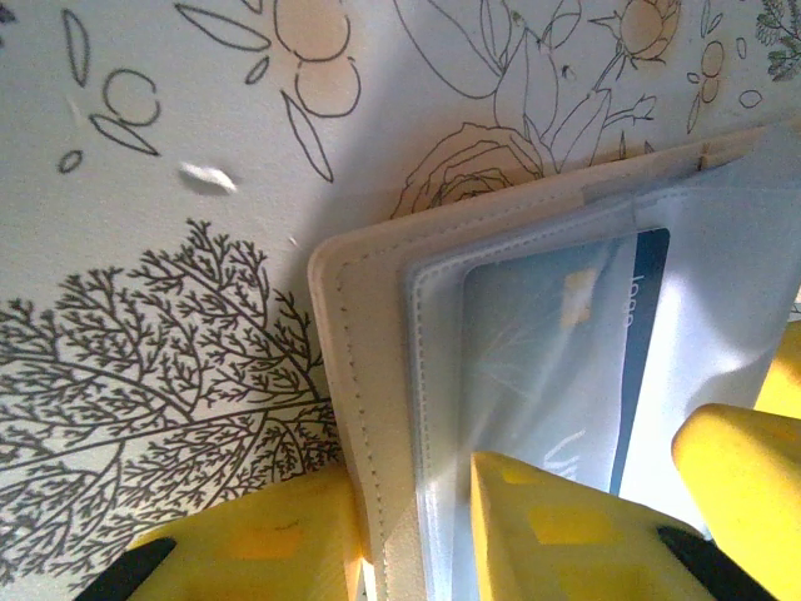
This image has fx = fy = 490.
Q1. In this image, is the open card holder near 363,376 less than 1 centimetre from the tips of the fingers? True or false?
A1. false

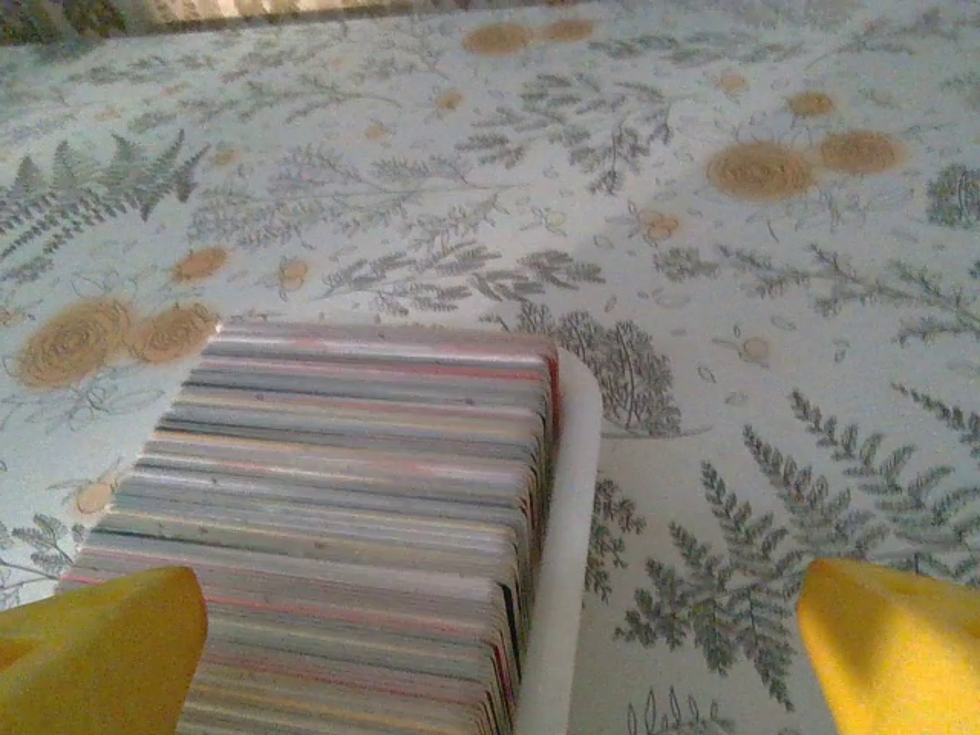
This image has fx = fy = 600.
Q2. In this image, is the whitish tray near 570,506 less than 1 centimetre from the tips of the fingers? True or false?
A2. false

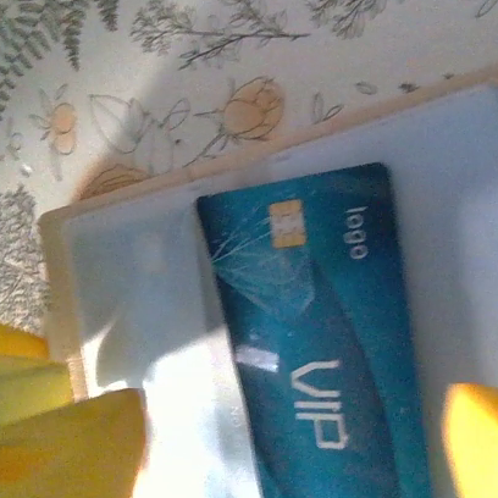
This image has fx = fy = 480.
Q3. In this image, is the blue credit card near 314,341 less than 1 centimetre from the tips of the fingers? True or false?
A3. false

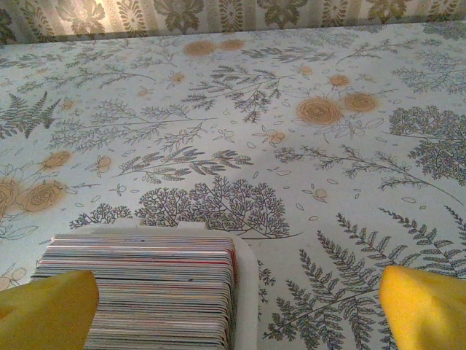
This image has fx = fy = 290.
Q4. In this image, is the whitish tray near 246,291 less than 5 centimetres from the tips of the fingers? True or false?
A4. true

